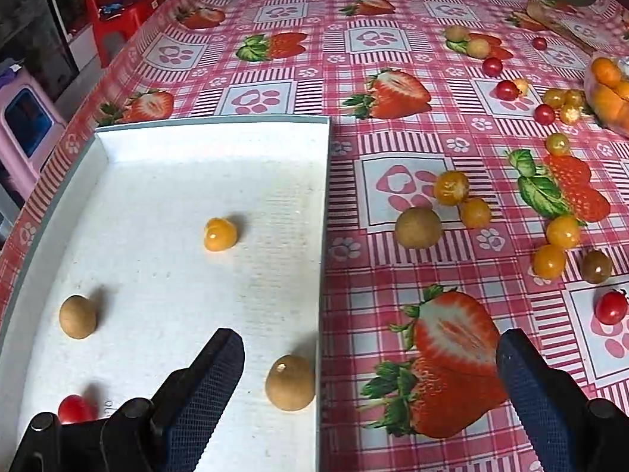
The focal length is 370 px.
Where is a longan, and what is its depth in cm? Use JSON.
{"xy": [419, 228], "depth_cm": 21.1}
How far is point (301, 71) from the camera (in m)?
0.35
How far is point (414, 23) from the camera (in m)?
0.44
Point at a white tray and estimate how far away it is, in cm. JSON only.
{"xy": [69, 207], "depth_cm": 21.1}
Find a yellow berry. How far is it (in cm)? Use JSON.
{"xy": [219, 234], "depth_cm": 20.7}
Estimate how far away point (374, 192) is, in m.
0.26
